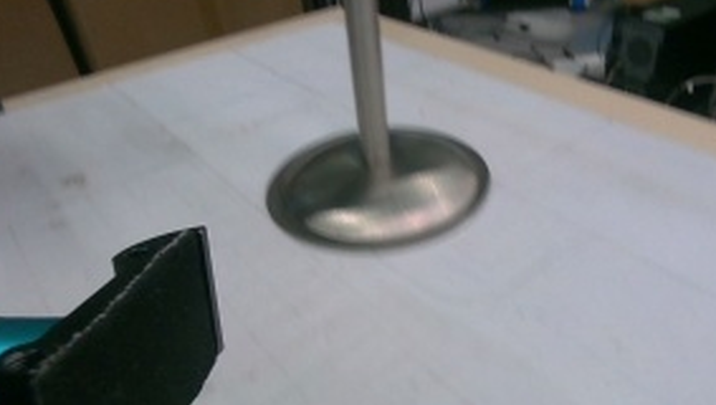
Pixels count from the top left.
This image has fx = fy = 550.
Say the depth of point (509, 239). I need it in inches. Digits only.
12.0

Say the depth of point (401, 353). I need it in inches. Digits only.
9.8

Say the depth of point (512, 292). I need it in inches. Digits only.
10.6

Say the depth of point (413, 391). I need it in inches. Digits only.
9.0

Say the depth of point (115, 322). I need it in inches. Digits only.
2.8

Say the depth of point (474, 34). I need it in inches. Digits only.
103.3

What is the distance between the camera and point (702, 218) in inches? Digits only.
11.8

